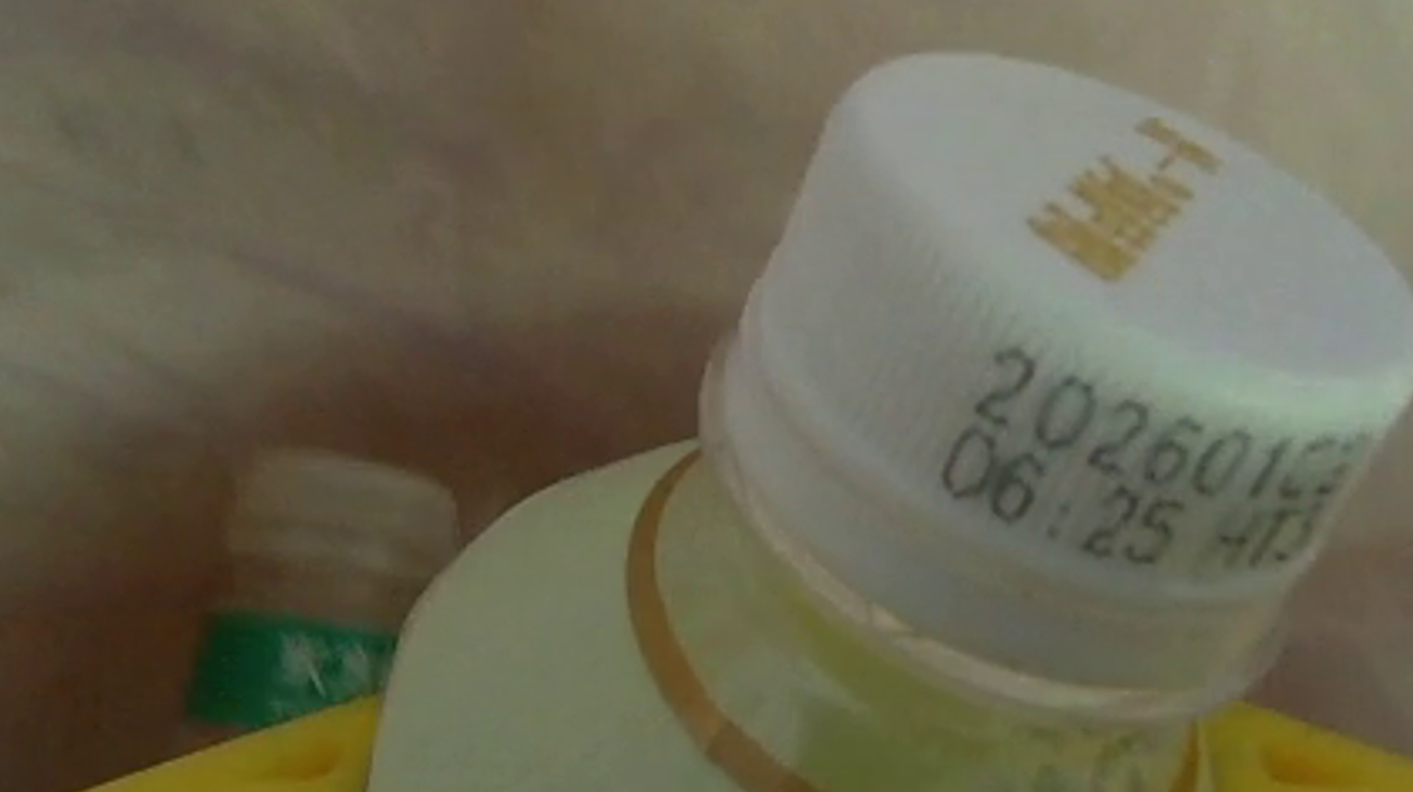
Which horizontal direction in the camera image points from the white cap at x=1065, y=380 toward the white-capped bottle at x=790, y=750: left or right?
Left.
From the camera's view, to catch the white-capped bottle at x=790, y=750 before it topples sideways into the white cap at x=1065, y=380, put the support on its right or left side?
Right.
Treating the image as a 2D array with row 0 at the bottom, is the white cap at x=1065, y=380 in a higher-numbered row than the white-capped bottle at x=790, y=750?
Yes.
